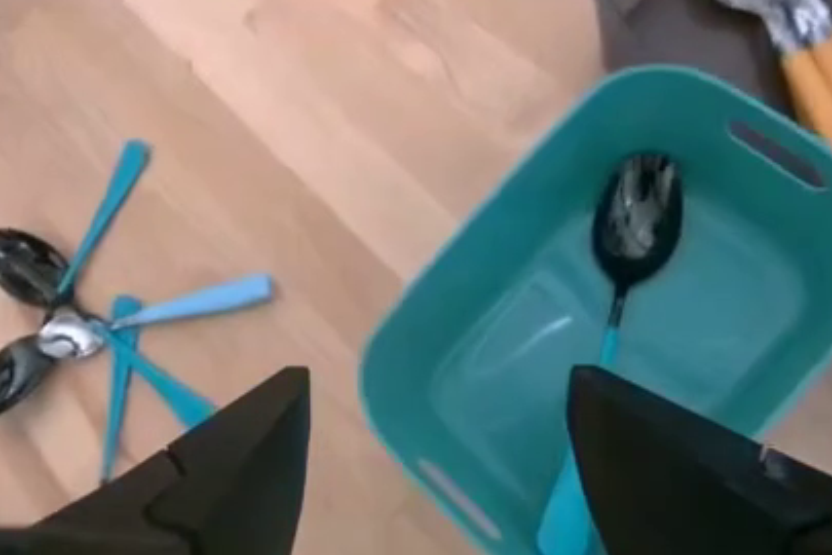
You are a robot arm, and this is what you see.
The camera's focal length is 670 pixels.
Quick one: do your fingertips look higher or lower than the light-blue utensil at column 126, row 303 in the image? lower
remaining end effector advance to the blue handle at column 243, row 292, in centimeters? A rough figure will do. 27 centimeters
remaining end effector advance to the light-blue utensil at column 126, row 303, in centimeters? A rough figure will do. 29 centimeters
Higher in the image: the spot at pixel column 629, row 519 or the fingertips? the fingertips
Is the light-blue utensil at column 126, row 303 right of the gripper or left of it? left
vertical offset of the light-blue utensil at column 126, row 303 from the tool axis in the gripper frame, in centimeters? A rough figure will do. 11 centimeters down
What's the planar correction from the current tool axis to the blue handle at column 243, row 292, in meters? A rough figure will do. 0.09 meters left, then 0.09 meters down
